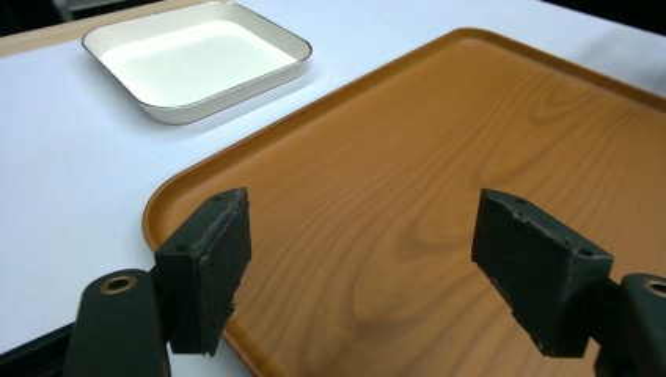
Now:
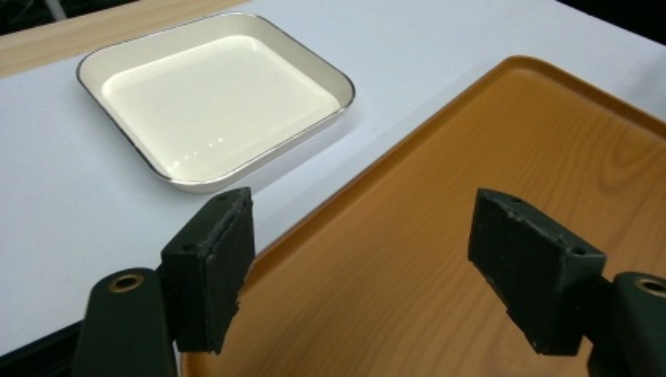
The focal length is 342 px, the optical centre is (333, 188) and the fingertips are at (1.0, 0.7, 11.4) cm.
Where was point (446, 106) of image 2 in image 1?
[392, 61]
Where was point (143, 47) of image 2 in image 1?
[139, 27]
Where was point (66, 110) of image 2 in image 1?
[74, 72]
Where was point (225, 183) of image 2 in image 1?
[195, 112]
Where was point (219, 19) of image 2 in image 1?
[203, 7]
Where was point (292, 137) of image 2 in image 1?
[255, 79]
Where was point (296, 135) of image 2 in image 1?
[258, 78]
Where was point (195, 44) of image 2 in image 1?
[183, 27]
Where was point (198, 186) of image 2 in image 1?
[171, 110]
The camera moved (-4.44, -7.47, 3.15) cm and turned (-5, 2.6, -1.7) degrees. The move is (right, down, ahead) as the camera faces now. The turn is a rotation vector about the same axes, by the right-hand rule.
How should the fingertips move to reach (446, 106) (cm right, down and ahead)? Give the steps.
Same point in image 1: (392, 61)
Lens distortion: small
Without the rotation = (392, 61) rotated by (5, -2.6, 1.7) degrees = (382, 29)
Shift in y = 29 - 106 = -77 px
Pixels from centre = 29 - 188 = -159 px
Depth = (focal length * move down - pixels from centre * move ahead) / shift = (342 * (-7.47) - (-159) * 3.15) / (-77) = (-2554.74 - (-500.85)) / (-77) = -2053.89 / (-77) = 26.7 cm
Right of the camera ~ 8.9 cm
Down from the camera ~ -6.5 cm
Offset = (right, down, depth) - fingertips = (8.9, -6.5, 26.7) - (1.0, 0.7, 11.4) = (7.9, -7.2, 15.3) cm
Is that point where the fingertips would close? no
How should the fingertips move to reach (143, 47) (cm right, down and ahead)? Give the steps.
Same point in image 1: (139, 27)
Lens distortion: small
Without the rotation = (139, 27) rotated by (5, -2.6, 1.7) degrees = (114, -23)
Shift in y = -23 - 47 = -70 px
Pixels from centre = -23 - 188 = -211 px
Depth = (focal length * move down - pixels from centre * move ahead) / shift = (342 * (-7.47) - (-211) * 3.15) / (-70) = (-2554.74 - (-664.65)) / (-70) = -1890.09 / (-70) = 27.0 cm
Right of the camera ~ -15.2 cm
Down from the camera ~ -11.2 cm
Offset = (right, down, depth) - fingertips = (-15.2, -11.2, 27.0) - (1.0, 0.7, 11.4) = (-16.2, -11.9, 15.6) cm
Is that point where the fingertips would close? no
